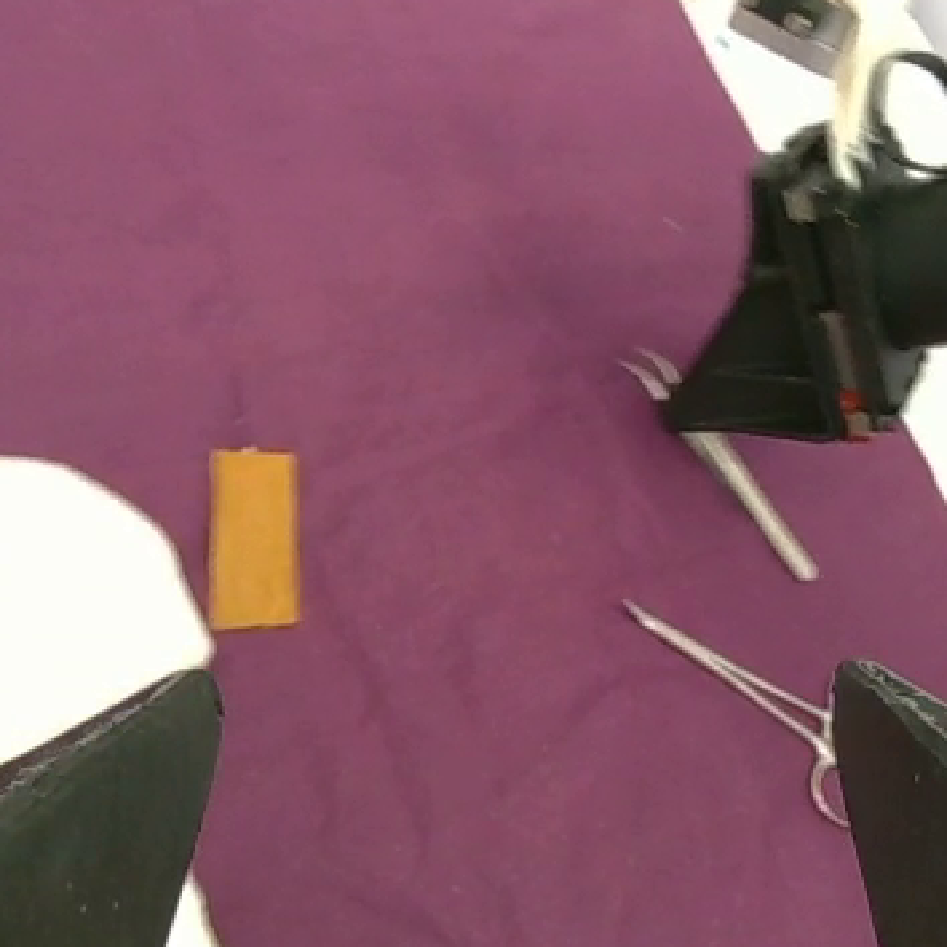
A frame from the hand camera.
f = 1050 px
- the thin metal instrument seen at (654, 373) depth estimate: 436 mm
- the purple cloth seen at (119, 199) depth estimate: 343 mm
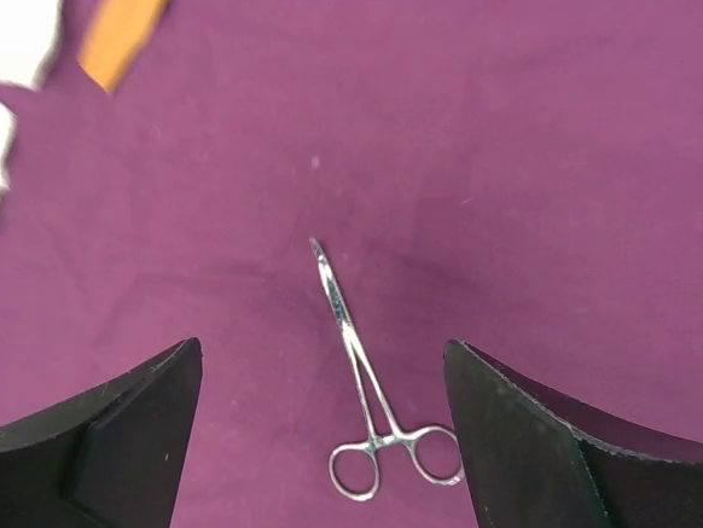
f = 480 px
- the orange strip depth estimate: 214 mm
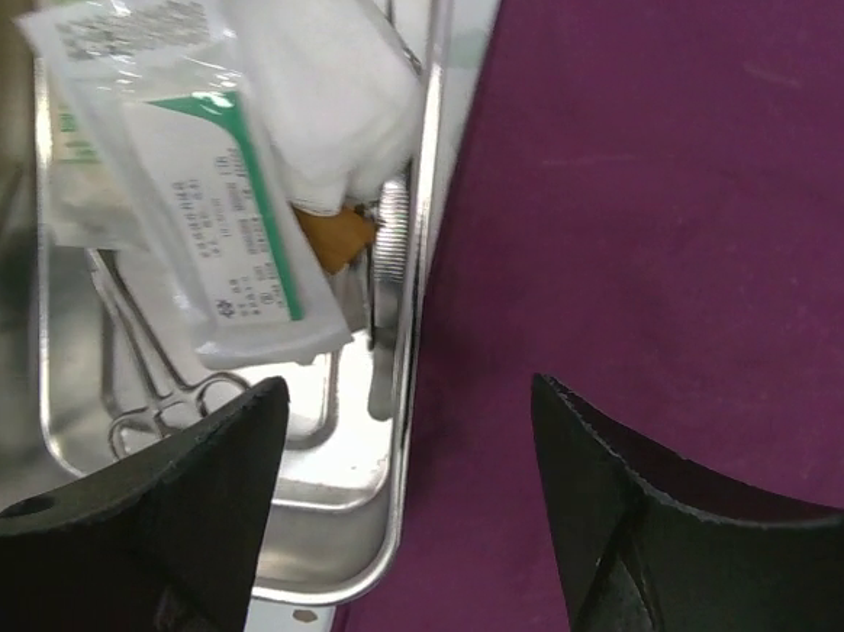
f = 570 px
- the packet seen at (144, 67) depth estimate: 159 mm
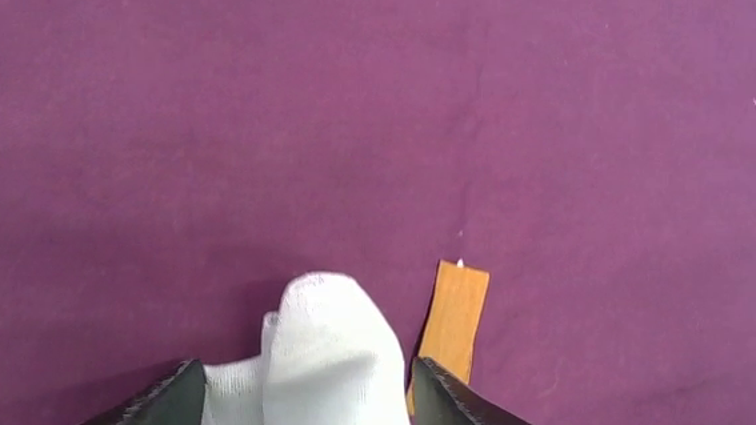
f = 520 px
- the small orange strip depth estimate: 192 mm
